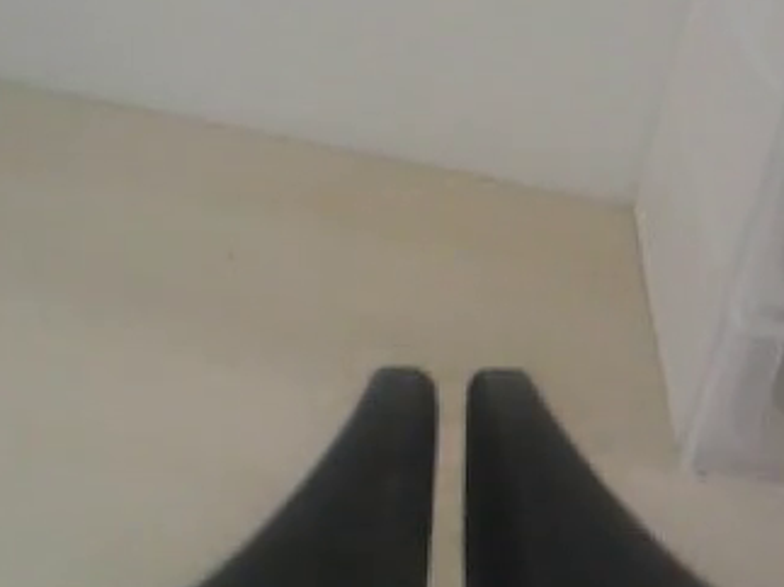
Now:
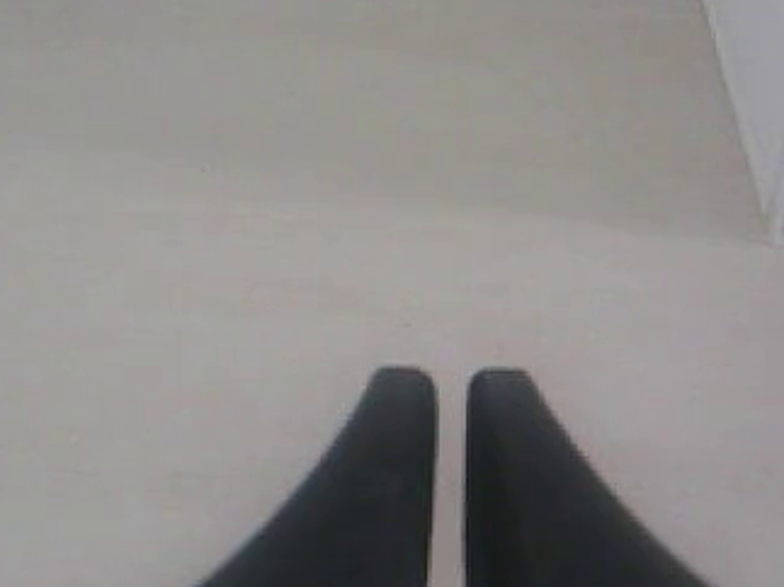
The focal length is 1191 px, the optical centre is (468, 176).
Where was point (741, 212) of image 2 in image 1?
[653, 439]
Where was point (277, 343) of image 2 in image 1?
[184, 516]
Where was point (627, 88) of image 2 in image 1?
[556, 298]
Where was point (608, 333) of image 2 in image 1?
hidden
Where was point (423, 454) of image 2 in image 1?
on the gripper
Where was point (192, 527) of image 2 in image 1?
out of view
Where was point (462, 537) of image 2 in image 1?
on the gripper
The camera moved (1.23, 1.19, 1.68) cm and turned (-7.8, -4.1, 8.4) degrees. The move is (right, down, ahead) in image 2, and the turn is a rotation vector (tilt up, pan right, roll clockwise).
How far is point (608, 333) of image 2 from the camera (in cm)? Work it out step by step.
Same point in image 1: hidden, so can't triangulate
Depth ~ 41.4 cm
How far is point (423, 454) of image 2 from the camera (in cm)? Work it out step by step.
Same point in image 1: it moves with the camera, so can't triangulate
Depth ~ 9.9 cm
